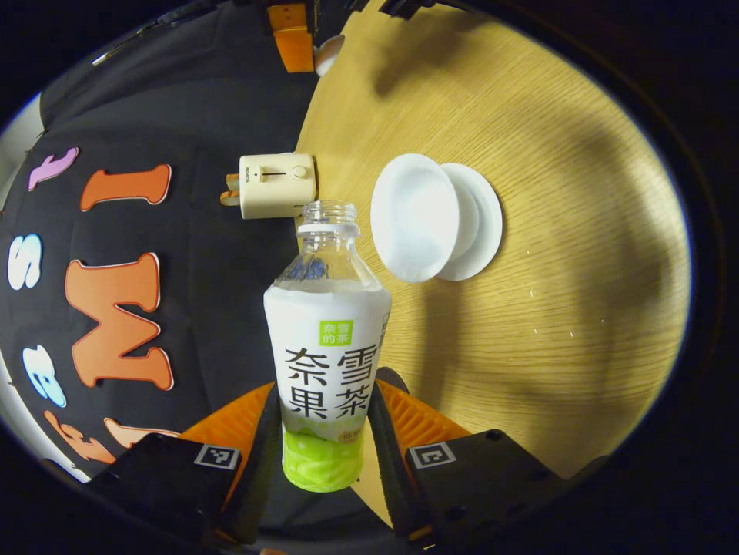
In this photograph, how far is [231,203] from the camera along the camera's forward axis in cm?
50.5

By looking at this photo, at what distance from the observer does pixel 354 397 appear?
101 mm

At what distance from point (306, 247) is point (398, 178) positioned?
86 millimetres

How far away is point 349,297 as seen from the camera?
9.1 centimetres

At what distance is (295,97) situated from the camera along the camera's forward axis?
600 mm

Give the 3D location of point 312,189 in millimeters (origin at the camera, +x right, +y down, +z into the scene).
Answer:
(-105, -195, 439)

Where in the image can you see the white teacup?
(414, 216)

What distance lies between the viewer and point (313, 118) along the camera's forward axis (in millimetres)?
490

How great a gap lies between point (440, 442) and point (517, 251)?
140 mm

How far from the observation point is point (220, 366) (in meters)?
0.47

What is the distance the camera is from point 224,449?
0.181 ft

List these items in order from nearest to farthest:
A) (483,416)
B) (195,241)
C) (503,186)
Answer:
(503,186)
(483,416)
(195,241)

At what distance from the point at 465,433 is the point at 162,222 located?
0.73 m

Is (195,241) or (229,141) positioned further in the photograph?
(229,141)

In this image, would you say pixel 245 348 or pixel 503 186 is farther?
pixel 245 348

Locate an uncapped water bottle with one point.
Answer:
(326,338)

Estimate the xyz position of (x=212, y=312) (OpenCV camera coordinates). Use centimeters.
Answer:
(-37.1, 9.6, 49.2)

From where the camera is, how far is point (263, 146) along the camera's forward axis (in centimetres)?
65.4

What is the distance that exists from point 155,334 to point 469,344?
2.040 feet
